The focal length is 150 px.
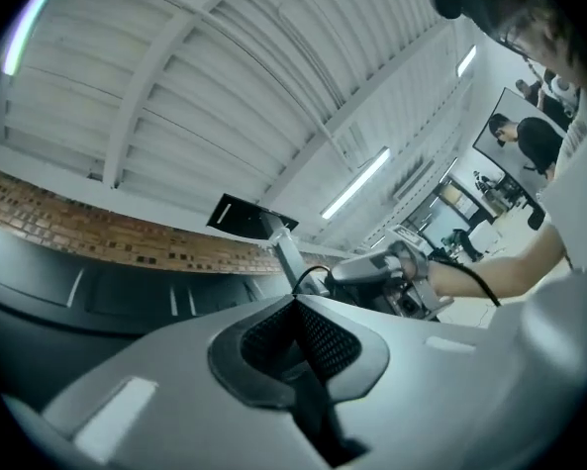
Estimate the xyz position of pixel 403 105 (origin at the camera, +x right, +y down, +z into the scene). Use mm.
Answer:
(1606, -1847, 1418)

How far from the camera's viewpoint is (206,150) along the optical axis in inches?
40.98

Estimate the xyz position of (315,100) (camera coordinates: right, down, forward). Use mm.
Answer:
(206, -1241, 1075)

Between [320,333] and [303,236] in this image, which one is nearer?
[320,333]

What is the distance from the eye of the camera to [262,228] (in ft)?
1.341

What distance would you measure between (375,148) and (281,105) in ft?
5.234

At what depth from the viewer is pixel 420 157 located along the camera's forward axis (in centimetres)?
260.6

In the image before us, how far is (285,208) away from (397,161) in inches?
90.36

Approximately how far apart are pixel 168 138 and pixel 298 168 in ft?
3.938

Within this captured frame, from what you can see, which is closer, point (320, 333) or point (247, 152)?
point (320, 333)

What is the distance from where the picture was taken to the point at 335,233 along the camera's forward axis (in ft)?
9.773

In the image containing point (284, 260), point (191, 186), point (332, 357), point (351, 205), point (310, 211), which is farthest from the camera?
point (351, 205)

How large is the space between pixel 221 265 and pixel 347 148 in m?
1.921

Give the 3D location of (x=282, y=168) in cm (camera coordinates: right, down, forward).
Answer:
(-11.9, -72.8, 154.3)

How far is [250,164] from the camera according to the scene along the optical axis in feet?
4.402

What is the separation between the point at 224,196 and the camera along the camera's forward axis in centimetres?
30.1

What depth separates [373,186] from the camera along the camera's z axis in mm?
2536

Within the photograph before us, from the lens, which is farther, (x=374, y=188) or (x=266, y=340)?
(x=374, y=188)

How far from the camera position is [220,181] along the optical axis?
1.312 m

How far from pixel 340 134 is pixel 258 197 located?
1.117 m

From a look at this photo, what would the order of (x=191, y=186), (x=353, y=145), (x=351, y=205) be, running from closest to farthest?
1. (x=191, y=186)
2. (x=353, y=145)
3. (x=351, y=205)

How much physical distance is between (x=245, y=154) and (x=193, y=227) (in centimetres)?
80.8

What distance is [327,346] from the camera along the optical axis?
7.5 cm
